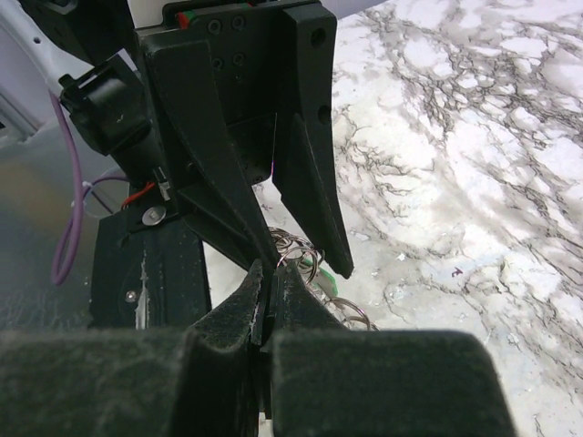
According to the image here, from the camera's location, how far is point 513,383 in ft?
0.768

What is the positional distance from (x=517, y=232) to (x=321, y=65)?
24.2 centimetres

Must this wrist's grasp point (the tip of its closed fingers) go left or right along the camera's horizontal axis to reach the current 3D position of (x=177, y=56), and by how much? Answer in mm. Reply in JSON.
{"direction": "left", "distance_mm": 33}

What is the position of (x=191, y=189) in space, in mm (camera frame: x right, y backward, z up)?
(-50, -175, 15)

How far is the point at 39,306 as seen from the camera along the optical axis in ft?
1.256

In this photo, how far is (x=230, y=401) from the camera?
0.180ft

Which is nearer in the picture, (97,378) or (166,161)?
(97,378)

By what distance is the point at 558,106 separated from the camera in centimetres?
37.3

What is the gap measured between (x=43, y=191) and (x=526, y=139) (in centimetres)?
63.0

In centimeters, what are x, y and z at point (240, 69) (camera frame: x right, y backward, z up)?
(-2.3, -15.2, 6.5)

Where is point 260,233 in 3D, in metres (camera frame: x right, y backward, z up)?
(-0.015, -0.154, -0.005)

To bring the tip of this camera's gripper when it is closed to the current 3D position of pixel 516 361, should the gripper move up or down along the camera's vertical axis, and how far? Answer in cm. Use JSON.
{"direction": "down", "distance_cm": 7.7}

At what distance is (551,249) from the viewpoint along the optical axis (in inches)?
11.11

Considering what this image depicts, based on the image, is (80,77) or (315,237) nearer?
(315,237)

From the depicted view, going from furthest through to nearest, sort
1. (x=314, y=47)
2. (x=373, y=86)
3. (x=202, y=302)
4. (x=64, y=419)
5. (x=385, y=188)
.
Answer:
(x=373, y=86) → (x=385, y=188) → (x=202, y=302) → (x=314, y=47) → (x=64, y=419)

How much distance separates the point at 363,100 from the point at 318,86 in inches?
13.04

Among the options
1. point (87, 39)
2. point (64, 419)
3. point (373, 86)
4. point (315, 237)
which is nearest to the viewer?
point (64, 419)

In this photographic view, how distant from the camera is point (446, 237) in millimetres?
313

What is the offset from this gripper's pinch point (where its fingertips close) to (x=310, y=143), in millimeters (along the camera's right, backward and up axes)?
(13, -14, 55)

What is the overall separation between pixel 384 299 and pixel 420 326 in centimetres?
3.4

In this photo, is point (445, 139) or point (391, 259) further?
point (445, 139)

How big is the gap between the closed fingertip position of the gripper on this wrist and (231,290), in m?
0.199

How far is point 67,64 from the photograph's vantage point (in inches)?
13.13

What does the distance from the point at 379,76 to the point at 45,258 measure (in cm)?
48.9

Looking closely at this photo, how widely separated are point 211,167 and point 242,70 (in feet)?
0.151

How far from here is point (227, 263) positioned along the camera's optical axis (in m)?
0.356

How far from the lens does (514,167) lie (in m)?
0.340
